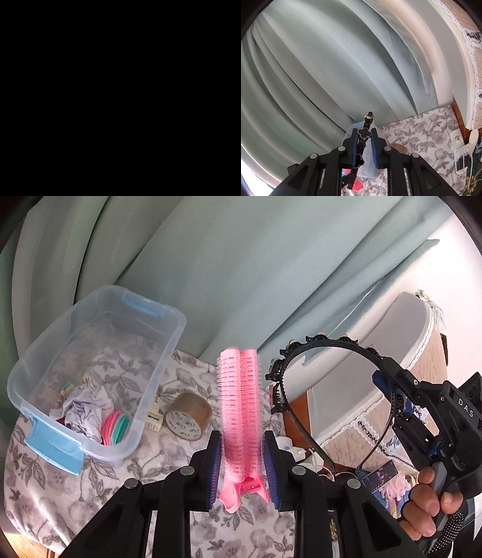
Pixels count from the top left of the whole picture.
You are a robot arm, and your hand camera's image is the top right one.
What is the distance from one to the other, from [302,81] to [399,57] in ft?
1.610

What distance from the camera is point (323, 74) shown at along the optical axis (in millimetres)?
364

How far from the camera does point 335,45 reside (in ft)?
0.907

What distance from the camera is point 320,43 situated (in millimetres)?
272

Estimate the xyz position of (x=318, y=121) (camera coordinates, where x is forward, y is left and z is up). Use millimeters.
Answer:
(494, 260, -91)

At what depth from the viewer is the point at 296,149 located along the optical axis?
430mm

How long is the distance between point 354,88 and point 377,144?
342 millimetres

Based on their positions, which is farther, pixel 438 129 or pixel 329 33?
pixel 438 129

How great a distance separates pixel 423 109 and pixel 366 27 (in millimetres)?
435

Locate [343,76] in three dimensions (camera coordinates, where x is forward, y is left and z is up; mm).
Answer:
(367, 80, 124)

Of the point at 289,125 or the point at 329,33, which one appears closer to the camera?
the point at 329,33

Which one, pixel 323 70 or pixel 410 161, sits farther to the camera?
pixel 323 70

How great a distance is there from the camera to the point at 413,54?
19.4 centimetres

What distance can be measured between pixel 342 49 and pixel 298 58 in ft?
0.742

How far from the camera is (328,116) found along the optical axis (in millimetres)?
556

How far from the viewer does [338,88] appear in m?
0.410

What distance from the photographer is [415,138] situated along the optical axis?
361mm
